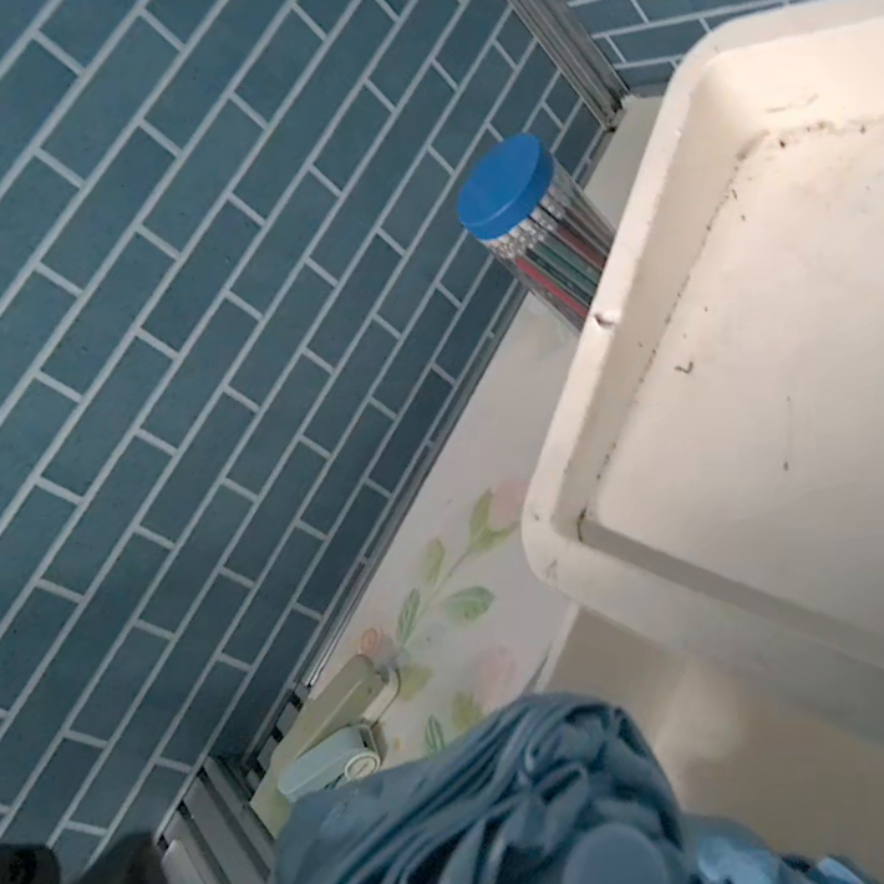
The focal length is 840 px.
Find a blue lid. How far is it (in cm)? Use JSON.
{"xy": [508, 182], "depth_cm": 50.8}
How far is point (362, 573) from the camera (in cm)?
82.7
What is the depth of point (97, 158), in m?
0.621
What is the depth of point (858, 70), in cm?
28.2
